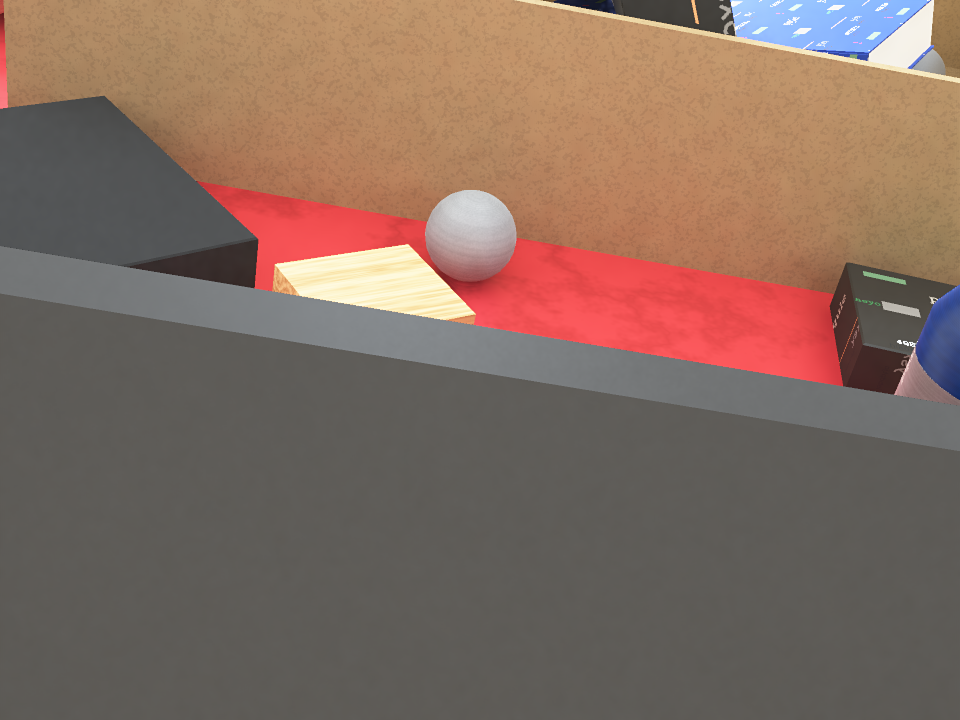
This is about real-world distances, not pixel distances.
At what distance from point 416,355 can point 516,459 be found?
37 millimetres

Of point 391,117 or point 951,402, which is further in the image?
point 391,117

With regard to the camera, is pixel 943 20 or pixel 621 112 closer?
pixel 621 112

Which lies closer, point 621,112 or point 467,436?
point 467,436

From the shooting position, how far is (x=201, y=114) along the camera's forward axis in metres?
0.626

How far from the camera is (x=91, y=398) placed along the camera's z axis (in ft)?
1.009

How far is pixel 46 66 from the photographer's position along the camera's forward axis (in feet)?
2.023

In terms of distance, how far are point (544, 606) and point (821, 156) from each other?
35.6cm

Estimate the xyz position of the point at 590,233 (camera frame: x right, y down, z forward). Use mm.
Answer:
(56, -64, 649)

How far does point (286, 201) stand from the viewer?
644mm

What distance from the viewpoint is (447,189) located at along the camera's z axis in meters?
0.640

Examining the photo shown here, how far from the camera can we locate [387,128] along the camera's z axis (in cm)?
62.4

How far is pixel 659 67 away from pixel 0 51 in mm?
384

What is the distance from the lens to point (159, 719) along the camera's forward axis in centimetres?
37.1

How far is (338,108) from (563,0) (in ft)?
0.975

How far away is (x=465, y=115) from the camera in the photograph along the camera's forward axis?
2.028 feet

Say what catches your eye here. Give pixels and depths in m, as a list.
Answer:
- ball [470,235]: 0.580 m

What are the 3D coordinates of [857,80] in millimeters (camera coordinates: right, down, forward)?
(176, -130, 597)
